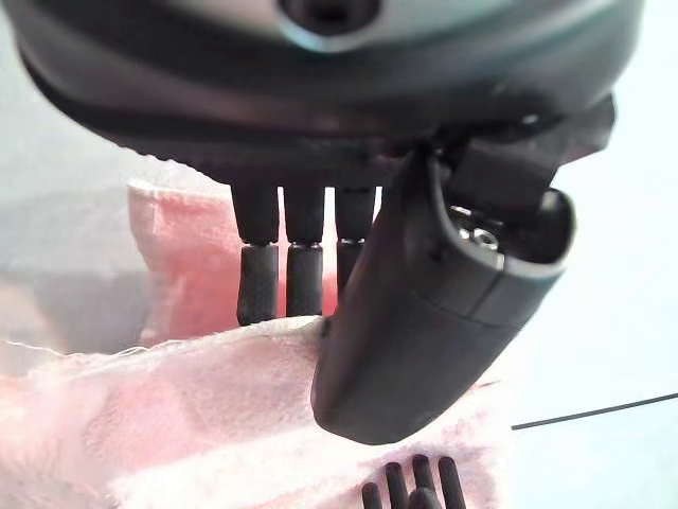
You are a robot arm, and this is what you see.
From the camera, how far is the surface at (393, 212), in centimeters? Maybe 6.2 cm.
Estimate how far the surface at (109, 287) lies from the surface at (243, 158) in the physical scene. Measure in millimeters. About 254 mm, straight-line.
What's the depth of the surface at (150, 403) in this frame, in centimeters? I'd say 14.8 cm.
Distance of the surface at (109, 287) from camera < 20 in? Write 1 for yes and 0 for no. 1
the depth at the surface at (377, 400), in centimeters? I'd estimate 7.9 cm.
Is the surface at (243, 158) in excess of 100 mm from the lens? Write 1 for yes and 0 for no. 0
